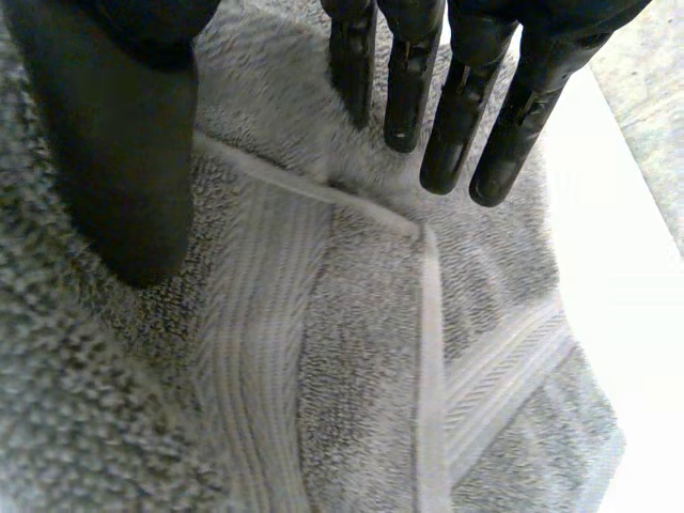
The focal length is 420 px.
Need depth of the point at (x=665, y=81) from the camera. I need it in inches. 19 inches
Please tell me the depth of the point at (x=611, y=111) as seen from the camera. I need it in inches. 21 inches
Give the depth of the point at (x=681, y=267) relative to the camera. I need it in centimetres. 46 centimetres
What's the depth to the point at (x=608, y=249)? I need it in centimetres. 39 centimetres
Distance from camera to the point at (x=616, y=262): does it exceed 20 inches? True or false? false
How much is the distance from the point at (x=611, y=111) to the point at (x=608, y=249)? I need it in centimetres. 24 centimetres
